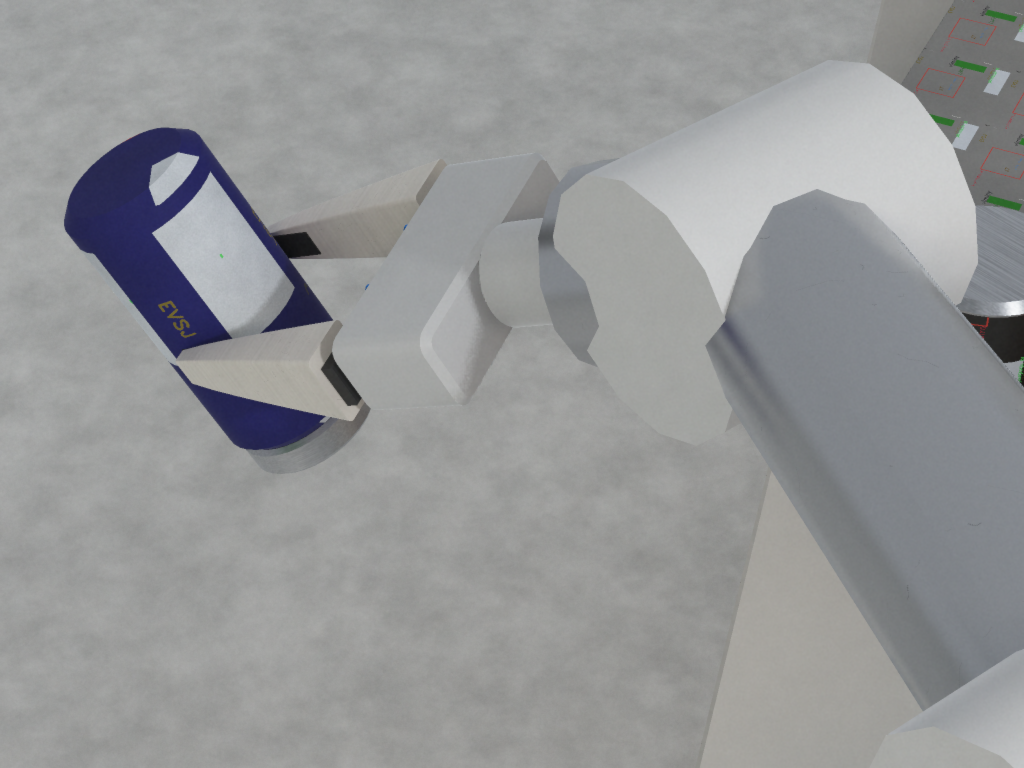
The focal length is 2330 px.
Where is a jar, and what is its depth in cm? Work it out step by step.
Location: (201, 278)
Endpoints: (158, 348), (286, 255)
Apparent size = sqrt((286 - 158)^2 + (348 - 255)^2) = 158 px
Real size ≈ 6.5 cm
Distance from the camera = focal length * real size / apparent size = 2330 * 6.5 / 158 = 95.9 cm
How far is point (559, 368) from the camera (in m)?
2.470
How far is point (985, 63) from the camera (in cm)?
120.8
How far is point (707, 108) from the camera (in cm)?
280.5
